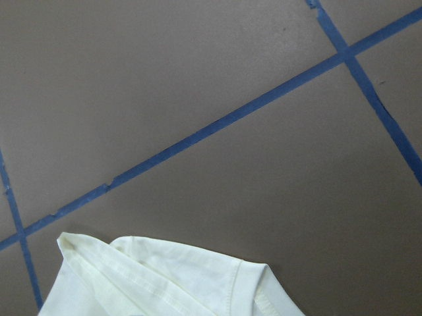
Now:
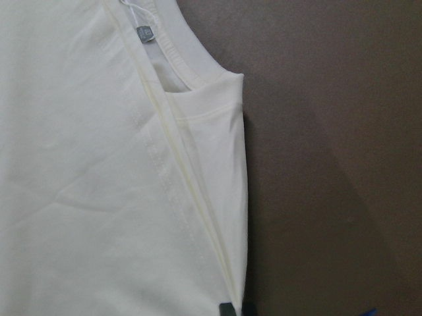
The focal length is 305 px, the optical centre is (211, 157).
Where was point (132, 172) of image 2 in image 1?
out of view
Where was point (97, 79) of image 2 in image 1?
out of view
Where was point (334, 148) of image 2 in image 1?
out of view
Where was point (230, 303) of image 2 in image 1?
out of view
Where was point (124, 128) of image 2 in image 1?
out of view
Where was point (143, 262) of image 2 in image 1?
out of view
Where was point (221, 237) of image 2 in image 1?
out of view
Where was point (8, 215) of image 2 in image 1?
out of view
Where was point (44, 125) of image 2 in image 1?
out of view
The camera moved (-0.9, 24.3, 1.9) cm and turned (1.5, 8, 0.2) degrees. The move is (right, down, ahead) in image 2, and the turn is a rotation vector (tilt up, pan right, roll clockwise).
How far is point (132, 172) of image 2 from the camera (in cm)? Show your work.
Same point in image 1: out of view, so can't triangulate
Estimated depth ≈ 23.5 cm
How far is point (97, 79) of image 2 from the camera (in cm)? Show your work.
Same point in image 1: out of view, so can't triangulate
Estimated depth ≈ 25.2 cm
